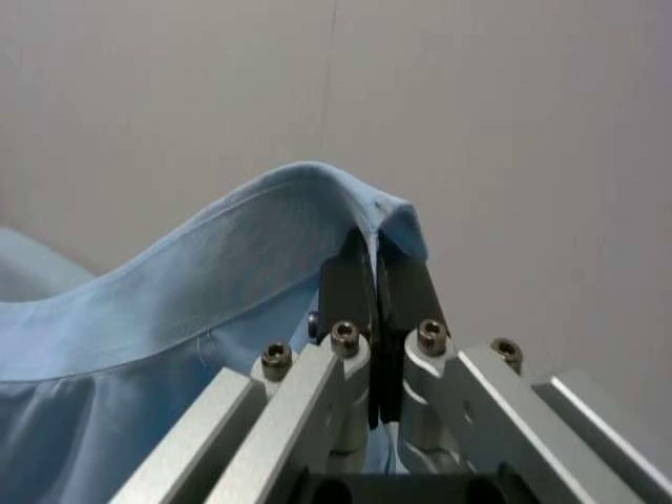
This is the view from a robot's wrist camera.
From the viewpoint of this shot, is the spot at <371, 177> under 30cm away?

no

How far into the scene is the spot at <152, 233>, counting from the camera?

approx. 71.8cm

the camera and the spot at <361, 233> more than 20cm apart?

no

the spot at <345, 266> further from lens than the spot at <508, 332>

no

The spot at <377, 243> nearer to the lens than the spot at <654, 420>?

yes

how far between the spot at <508, 332> and the spot at <345, 266>

approx. 48.3cm

